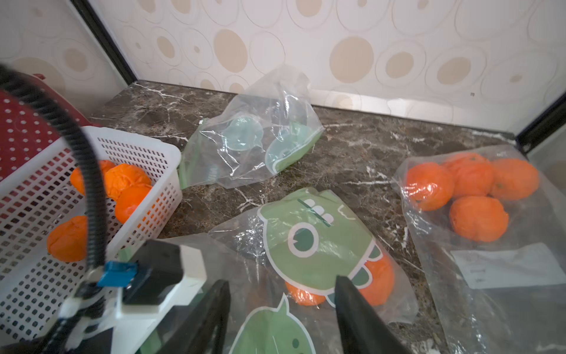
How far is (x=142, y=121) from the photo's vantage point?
1.831 ft

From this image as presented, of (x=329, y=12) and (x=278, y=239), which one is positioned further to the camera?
(x=329, y=12)

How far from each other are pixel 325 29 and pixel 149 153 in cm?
45.3

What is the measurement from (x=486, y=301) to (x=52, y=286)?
64.8cm

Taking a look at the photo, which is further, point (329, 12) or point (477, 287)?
point (329, 12)

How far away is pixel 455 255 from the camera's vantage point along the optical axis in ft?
1.009

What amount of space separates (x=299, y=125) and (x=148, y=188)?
0.914ft

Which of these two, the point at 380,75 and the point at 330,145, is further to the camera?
the point at 380,75

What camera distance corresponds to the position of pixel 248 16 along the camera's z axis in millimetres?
487

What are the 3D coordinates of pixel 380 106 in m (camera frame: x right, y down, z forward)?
(0.267, -0.177, 0.537)

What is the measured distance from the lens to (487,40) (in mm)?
382

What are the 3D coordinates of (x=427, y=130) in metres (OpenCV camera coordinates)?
(0.345, -0.100, 0.468)

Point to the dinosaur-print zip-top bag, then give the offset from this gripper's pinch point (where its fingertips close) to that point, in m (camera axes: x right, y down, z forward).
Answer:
(309, 245), offset (0.035, 0.036, 0.169)

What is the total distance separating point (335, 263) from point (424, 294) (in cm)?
15.6

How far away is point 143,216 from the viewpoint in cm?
27.3

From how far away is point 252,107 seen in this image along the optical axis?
0.416 metres

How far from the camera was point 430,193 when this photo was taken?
31.4cm

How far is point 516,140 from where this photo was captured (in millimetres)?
452
